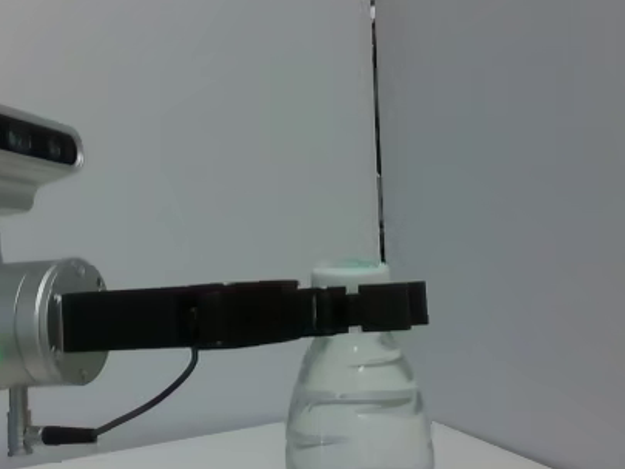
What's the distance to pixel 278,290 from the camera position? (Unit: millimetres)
353 mm
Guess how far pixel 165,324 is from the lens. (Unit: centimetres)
34.6 cm
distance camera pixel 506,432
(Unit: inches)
30.6 in
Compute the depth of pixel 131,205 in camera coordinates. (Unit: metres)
0.817 m
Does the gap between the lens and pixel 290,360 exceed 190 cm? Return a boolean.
false
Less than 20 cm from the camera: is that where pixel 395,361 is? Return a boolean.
false
